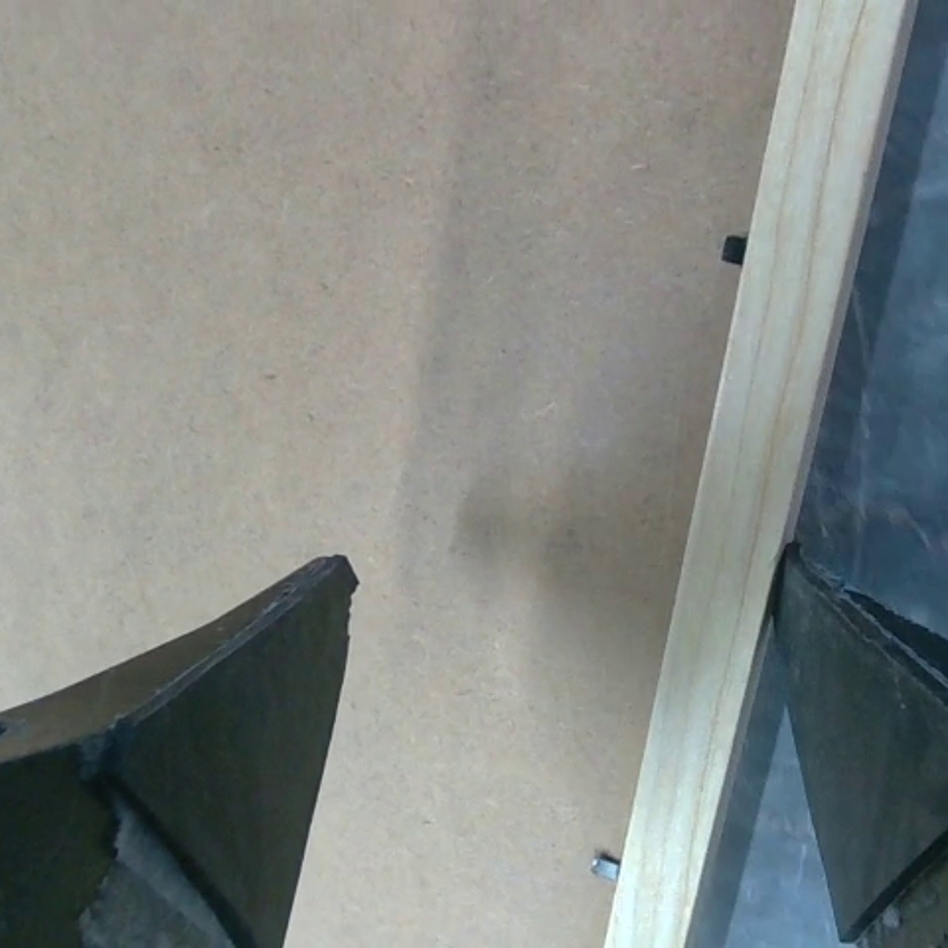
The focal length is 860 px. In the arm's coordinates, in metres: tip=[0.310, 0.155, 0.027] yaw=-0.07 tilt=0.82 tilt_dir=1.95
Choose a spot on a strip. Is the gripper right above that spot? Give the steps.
Strip: pixel (846, 44)
Going straight down, the gripper lands at: (598, 549)
Gap right in the picture ≈ 0.043 m
Gap up in the picture ≈ 0.084 m
Picture right, in the arm's axes = (cos(yaw), sin(yaw)) = (cos(-0.07), sin(-0.07)) = (0.998, -0.070)
Picture up, in the arm's axes = (-sin(yaw), cos(yaw)) = (0.070, 0.998)
Move = gap right × picture right + gap up × picture up = 0.043 × (0.998, -0.070) + 0.084 × (0.070, 0.998) = (0.049, 0.081) m
Target = tip + move = (0.310, 0.155) + (0.049, 0.081) = (0.359, 0.236) m
Length of the move = √(0.049² + 0.081²) = 0.095 m
Lined up (within 0.02 m)? 0.095 ≥ 0.02, so no
